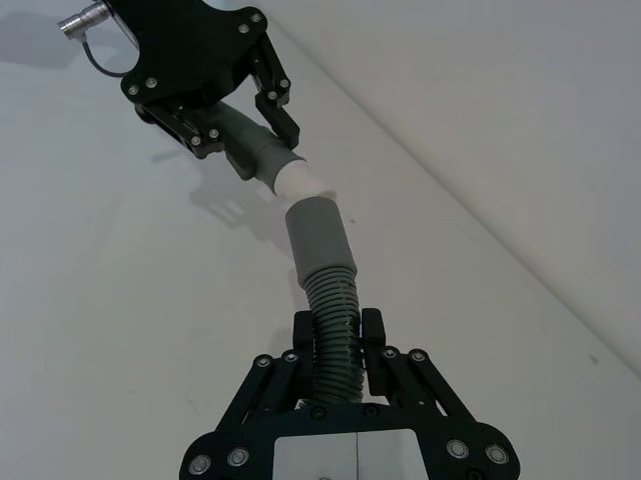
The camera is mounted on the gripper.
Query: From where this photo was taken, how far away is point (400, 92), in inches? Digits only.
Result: 20.9
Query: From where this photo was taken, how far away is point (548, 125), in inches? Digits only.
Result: 15.7
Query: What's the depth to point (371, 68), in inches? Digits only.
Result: 21.7
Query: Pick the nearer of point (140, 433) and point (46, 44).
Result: point (140, 433)
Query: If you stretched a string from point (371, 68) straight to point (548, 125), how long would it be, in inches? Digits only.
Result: 10.0
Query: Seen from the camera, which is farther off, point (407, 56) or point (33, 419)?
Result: point (407, 56)
